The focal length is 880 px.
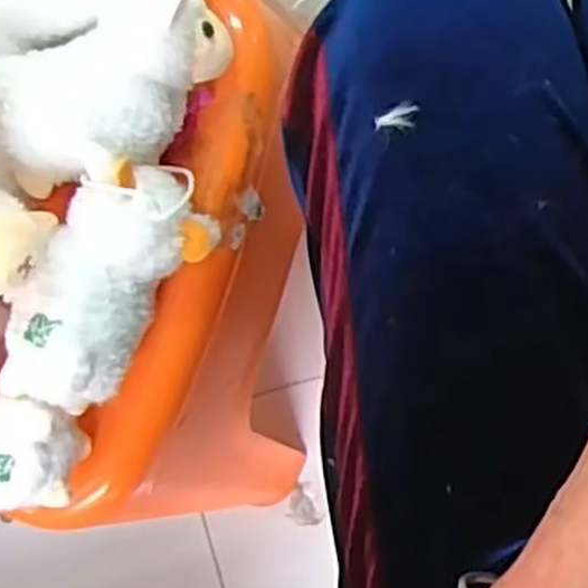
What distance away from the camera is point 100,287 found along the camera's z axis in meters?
0.45

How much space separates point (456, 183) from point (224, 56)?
17.9 centimetres

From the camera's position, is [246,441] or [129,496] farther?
[246,441]

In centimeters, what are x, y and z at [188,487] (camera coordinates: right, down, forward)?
(-6.7, 12.6, 57.0)

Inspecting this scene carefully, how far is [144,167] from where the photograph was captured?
454mm

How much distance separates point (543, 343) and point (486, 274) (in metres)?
0.04

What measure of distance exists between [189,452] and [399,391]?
0.23 meters

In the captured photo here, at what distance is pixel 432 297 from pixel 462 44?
0.10 meters

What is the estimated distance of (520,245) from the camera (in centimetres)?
33.3

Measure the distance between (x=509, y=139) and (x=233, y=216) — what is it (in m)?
0.19

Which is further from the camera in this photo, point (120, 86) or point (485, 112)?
point (120, 86)

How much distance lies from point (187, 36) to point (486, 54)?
16.6 cm

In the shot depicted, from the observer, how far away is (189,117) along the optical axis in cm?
48.3

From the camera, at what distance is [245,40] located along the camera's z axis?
488 mm

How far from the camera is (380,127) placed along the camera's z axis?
0.34 meters

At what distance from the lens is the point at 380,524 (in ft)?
1.15

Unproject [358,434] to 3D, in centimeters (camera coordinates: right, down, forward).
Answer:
(2.7, 5.8, 35.9)

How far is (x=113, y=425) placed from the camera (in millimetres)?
488

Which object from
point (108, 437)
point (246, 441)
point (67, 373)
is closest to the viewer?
point (67, 373)

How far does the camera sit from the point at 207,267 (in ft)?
1.60

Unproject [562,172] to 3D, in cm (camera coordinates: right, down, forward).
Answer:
(10.5, -4.7, 33.8)

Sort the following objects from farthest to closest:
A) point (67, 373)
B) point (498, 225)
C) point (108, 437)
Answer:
point (108, 437) → point (67, 373) → point (498, 225)

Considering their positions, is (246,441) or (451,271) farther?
(246,441)
